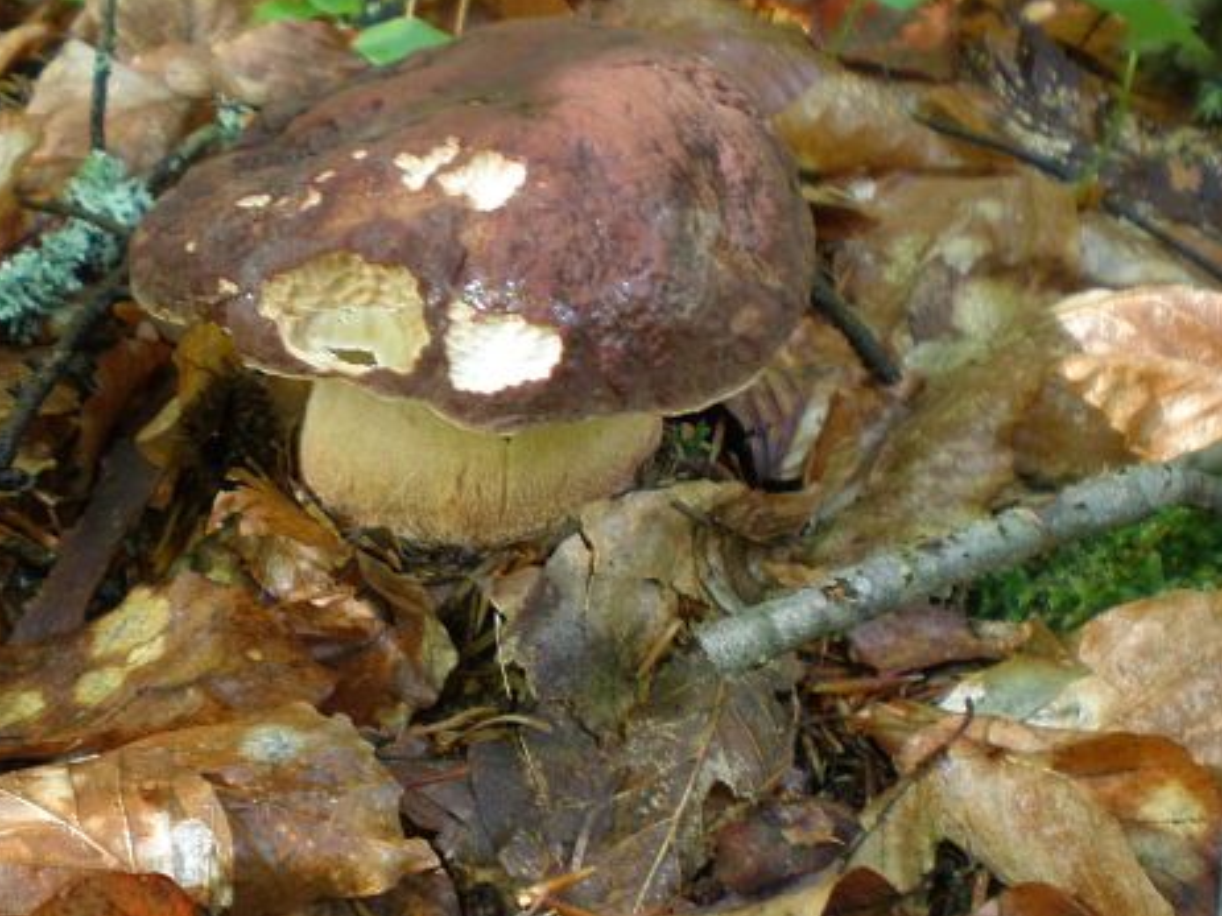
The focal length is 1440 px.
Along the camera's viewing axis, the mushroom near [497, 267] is 21.6 cm out.
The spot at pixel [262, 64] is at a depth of 35.1 cm.
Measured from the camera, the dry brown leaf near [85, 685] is 23.0 cm away.
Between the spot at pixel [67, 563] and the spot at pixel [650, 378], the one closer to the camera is the spot at pixel [650, 378].
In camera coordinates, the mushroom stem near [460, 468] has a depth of 25.7 cm.
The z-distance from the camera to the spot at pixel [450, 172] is 22.3 cm.
